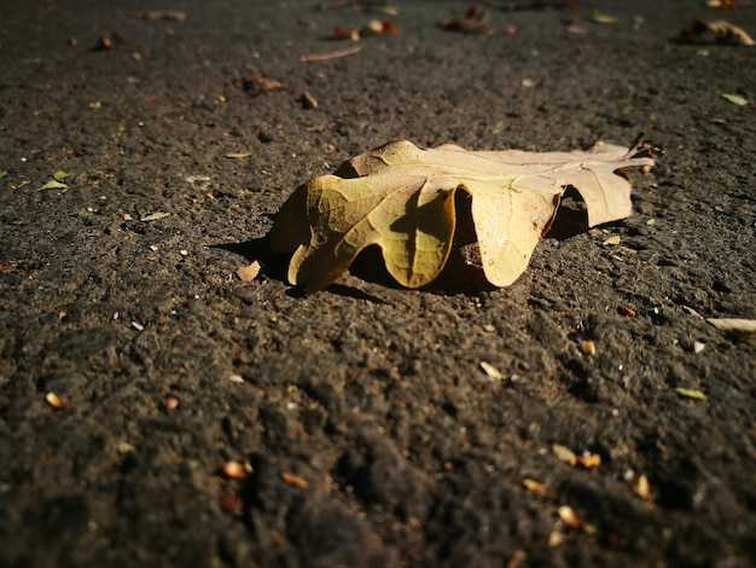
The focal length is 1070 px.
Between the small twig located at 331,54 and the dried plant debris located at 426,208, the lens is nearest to the dried plant debris.
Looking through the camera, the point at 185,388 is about 29.5 cm away.
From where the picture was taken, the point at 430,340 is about 30.9 cm away.
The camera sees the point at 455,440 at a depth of 28.5 cm.
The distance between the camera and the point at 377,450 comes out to 28.1 cm.
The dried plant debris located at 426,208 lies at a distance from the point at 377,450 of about 8.0 cm.
